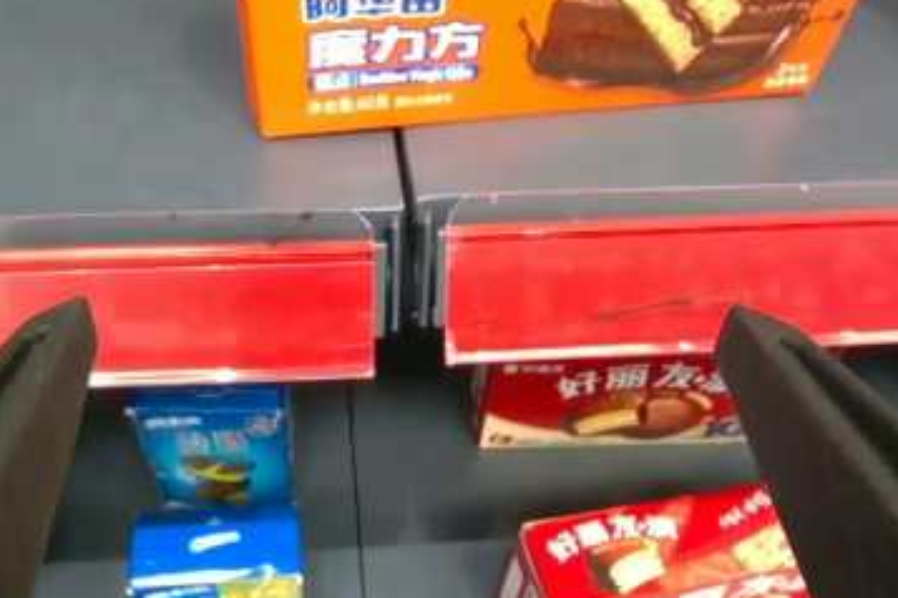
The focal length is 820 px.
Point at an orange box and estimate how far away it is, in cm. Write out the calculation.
Position in the image: (438, 11)
Edge pixels: (245, 18), (846, 18)
Apparent size = 846 - 245 = 601 px
Real size ≈ 17.1 cm
Depth = focal length × real size / apparent size = 820 × 17.1 / 601 = 23.3 cm
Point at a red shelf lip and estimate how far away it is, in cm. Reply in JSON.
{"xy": [599, 287], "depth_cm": 23.4}
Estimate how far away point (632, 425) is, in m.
0.625
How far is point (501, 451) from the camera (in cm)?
64.4
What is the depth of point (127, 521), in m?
0.609
